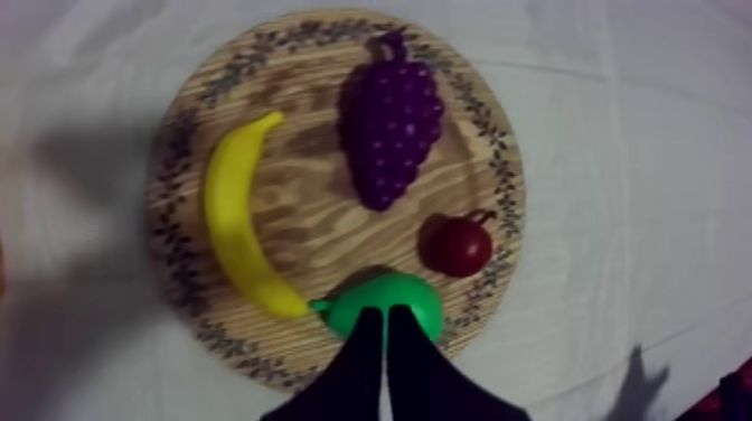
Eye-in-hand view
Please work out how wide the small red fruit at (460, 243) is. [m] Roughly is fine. approximately 0.06 m
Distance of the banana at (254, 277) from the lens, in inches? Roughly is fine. approximately 12 in
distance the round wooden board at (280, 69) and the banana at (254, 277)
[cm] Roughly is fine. approximately 17 cm
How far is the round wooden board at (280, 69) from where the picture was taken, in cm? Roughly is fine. approximately 34 cm
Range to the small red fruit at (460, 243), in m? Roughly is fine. approximately 0.35 m
